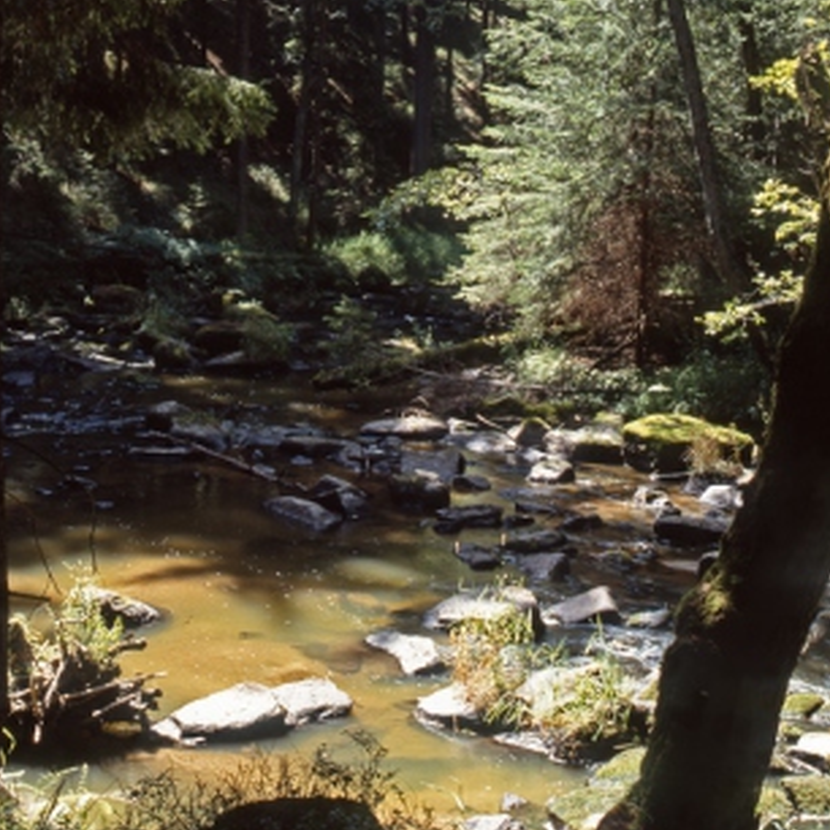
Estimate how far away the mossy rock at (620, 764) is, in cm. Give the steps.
Opposite edges: (588, 783), (646, 749)
Actual span ~ 45.3 cm
Apparent span = sqrt((646 - 588)**2 + (783 - 749)**2) = 67 px
Focal length ~ 1130 px
Distance = focal length * actual span / apparent span = 1130 * 45.3 / 67 = 764.0 cm
